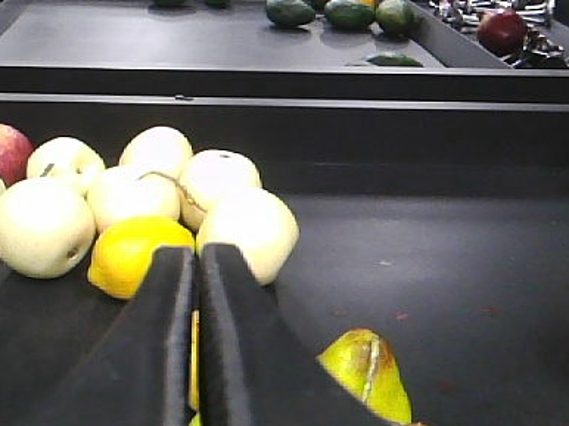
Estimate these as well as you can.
Range to the yellow-green pear located at (358,360)? (in centimeters) -> 40.9
How far above or below the gripper's pointing line is the yellow-green pear located at (358,360) in the wrist camera image? (in centimeters) Use signs: + is up. -> -20.3
left or right for the yellow-green pear located at (358,360) -> right
